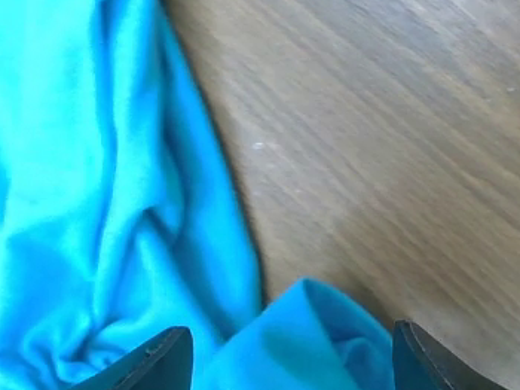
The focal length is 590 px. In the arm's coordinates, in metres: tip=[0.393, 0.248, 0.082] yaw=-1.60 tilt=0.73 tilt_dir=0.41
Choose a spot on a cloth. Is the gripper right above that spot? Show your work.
Cloth: at (36, 212)
Going straight down, the gripper lands at: (338, 298)
Error right in the image ≈ -0.107 m
Error up in the image ≈ 0.025 m
Image right, in the arm's axes = (cos(yaw), sin(yaw)) = (cos(-1.60), sin(-1.60)) = (-0.029, -1.000)
Image up, in the arm's axes = (-sin(yaw), cos(yaw)) = (1.000, -0.029)
Move = error right × image right + error up × image up = -0.107 × (-0.029, -1.000) + 0.025 × (1.000, -0.029) = (0.028, 0.106) m
New position = tip + move = (0.393, 0.248) + (0.028, 0.106) = (0.421, 0.354) m
Distance to move = √(0.028² + 0.106²) = 0.110 m
Lined up (within 0.02 m)? 0.110 ≥ 0.02, so no
